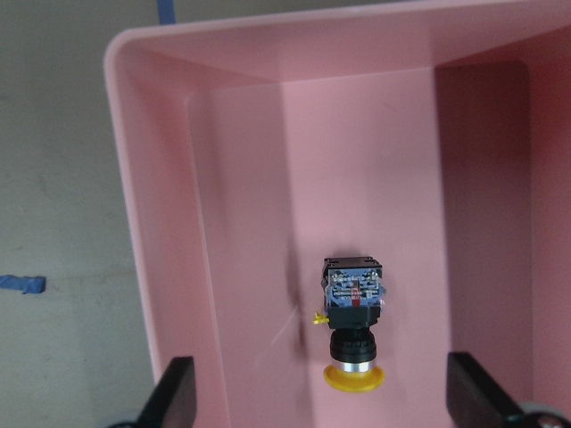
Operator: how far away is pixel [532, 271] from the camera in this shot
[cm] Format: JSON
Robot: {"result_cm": 27.0}
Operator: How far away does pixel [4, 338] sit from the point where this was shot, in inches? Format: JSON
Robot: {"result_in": 10.8}
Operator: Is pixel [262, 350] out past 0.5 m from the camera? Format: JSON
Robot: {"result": false}
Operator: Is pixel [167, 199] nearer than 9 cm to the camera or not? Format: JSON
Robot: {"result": false}
